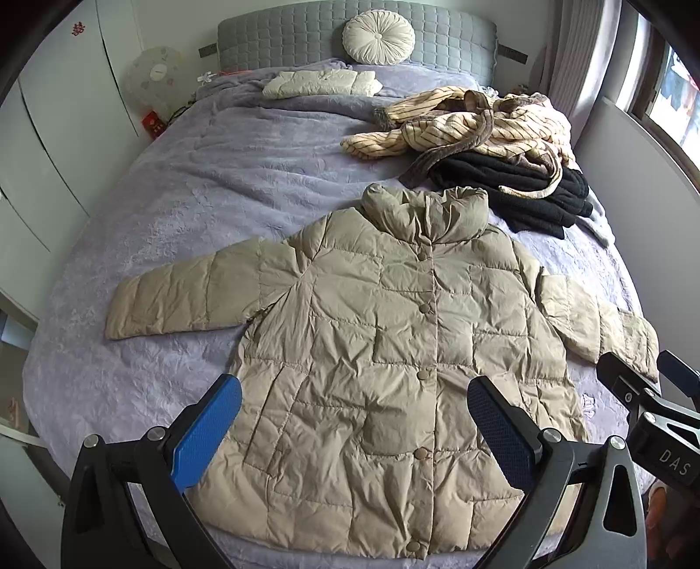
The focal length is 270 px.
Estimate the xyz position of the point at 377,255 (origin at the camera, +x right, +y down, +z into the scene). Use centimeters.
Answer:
(4.1, -6.9, 43.2)

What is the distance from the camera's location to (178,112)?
1.341 meters

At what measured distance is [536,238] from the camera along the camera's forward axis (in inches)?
19.41

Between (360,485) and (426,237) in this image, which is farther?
(426,237)

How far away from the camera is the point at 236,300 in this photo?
1.285 feet

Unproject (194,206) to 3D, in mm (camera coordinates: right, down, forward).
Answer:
(-402, -232, 569)

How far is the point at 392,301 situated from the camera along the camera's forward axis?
39.2 centimetres

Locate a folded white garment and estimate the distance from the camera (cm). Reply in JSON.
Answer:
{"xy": [321, 83], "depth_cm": 79.6}

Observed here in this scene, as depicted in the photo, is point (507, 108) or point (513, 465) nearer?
point (513, 465)

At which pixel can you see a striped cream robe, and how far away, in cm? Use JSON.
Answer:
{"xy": [473, 127], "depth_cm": 46.6}

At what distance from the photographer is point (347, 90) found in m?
0.779

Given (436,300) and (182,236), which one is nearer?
(436,300)

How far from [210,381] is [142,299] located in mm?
232

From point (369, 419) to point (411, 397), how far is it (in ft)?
0.188

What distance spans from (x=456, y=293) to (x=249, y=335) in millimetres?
325

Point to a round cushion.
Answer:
[378, 37]

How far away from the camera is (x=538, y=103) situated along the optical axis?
43.7 cm

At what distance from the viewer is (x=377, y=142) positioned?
1.987ft

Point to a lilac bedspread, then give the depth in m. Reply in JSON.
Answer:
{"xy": [218, 184], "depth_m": 0.607}

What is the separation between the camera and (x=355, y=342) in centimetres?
35.9

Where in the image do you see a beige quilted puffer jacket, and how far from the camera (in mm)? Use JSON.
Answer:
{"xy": [393, 350], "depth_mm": 351}

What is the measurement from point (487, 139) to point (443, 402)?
559mm
